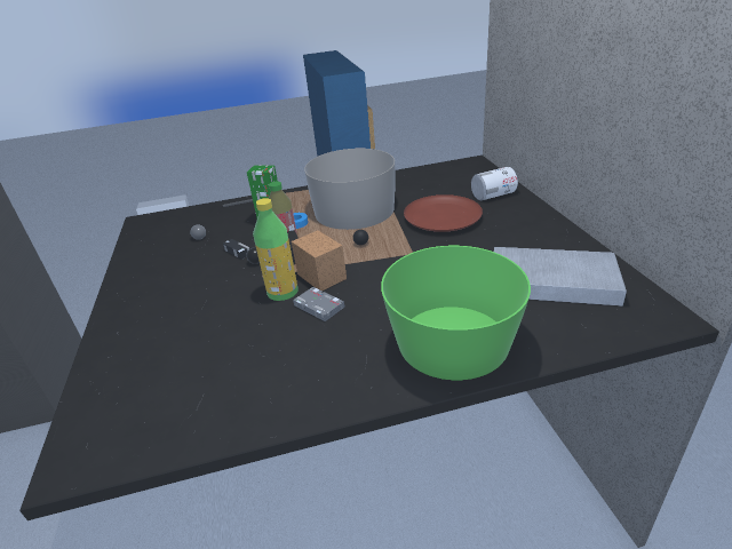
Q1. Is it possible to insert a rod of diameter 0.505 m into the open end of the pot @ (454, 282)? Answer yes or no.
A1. No.

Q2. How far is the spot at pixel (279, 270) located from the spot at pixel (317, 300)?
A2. About 0.100 m.

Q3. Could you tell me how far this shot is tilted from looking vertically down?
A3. About 57°.

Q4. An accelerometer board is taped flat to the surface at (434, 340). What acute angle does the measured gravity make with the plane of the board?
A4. About 10°.

